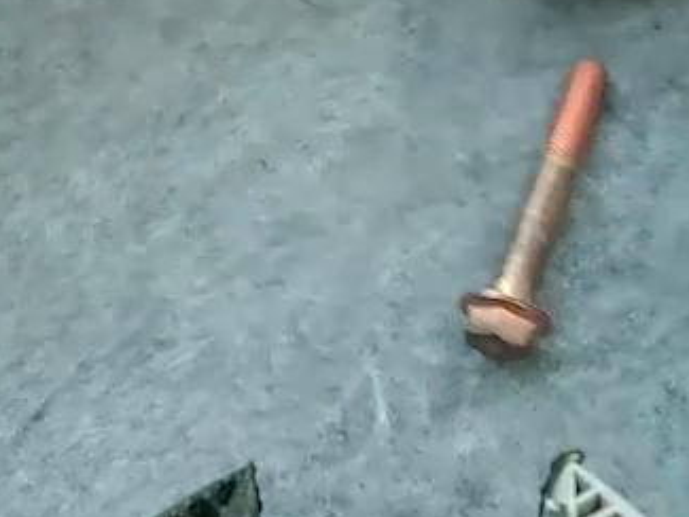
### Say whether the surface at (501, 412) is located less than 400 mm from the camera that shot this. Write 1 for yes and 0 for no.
1

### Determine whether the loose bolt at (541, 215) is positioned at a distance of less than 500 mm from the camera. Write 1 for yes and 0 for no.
1

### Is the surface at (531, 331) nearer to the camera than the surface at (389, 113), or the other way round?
the surface at (531, 331)

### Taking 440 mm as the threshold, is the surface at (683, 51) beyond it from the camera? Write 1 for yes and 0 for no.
0

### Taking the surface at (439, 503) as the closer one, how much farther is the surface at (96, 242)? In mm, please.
58 mm

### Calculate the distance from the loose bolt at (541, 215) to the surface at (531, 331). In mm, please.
29 mm

